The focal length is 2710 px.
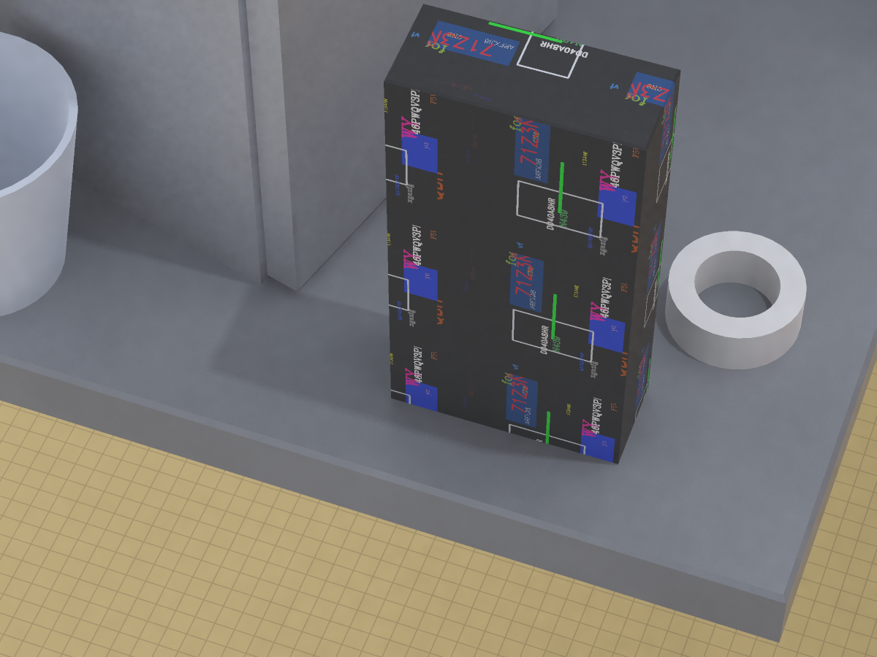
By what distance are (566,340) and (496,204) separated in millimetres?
67

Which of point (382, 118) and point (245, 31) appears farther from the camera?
point (382, 118)

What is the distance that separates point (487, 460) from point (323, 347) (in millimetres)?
80

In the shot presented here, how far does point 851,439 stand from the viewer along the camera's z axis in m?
2.059

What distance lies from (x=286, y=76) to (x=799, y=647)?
1108mm

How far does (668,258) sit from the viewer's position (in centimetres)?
103.7

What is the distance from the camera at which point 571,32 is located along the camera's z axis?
43.72 inches

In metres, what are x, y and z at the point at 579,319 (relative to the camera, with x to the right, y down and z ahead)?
(0.048, -0.003, 0.920)

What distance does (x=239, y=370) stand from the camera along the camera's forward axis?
1.004m

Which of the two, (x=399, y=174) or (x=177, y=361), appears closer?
(x=399, y=174)

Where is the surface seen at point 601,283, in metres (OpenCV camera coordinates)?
(0.054, -0.015, 0.901)

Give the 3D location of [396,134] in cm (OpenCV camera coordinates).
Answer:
(-1.4, -6.3, 87.9)

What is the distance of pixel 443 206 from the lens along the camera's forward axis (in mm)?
899

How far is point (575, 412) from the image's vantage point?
3.155 ft

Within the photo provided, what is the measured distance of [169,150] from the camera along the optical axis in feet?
3.288

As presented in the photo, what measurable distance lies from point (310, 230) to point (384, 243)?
0.043m

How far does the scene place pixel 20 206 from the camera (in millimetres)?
962

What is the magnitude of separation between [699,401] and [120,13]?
0.253 metres

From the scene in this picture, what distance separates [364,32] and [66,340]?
16.4 centimetres

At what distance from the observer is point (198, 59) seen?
94.8 centimetres
